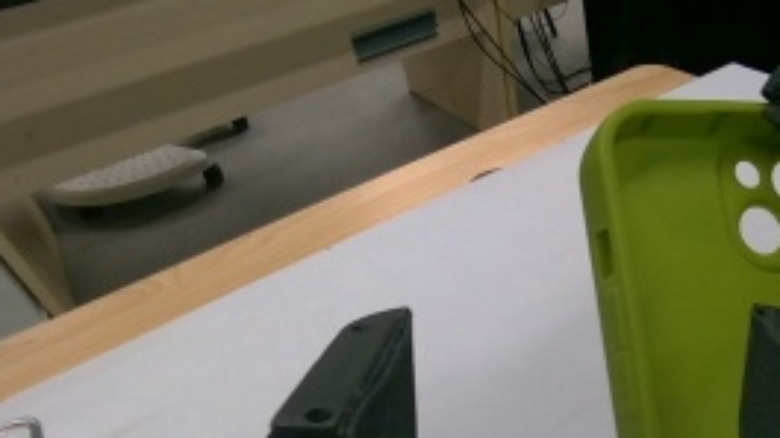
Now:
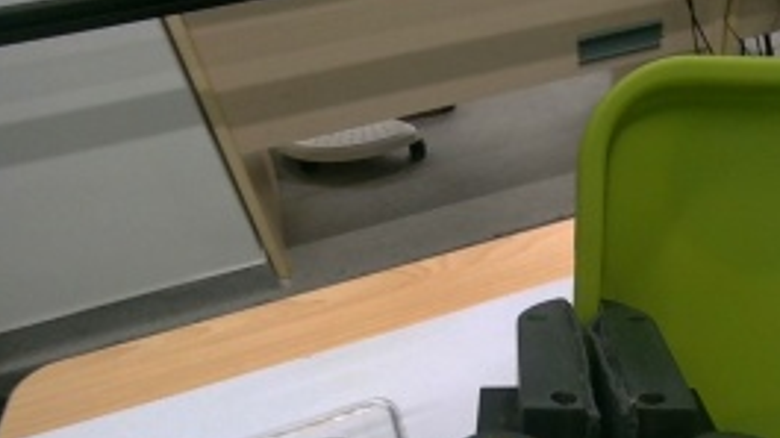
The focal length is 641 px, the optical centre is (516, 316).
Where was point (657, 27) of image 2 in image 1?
[430, 17]
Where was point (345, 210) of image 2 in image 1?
[141, 251]
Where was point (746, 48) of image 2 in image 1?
[523, 28]
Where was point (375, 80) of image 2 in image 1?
[135, 106]
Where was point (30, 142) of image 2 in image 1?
out of view
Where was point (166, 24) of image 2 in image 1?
out of view
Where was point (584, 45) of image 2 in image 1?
[359, 42]
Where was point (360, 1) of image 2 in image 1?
[95, 21]
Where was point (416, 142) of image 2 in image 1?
[209, 168]
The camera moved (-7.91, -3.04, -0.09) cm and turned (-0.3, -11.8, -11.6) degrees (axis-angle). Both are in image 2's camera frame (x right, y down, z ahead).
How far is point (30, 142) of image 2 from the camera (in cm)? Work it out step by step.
Same point in image 1: out of view, so can't triangulate
Estimated depth ≈ 116.8 cm
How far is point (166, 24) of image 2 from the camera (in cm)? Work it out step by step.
Same point in image 1: out of view, so can't triangulate
Estimated depth ≈ 113.8 cm
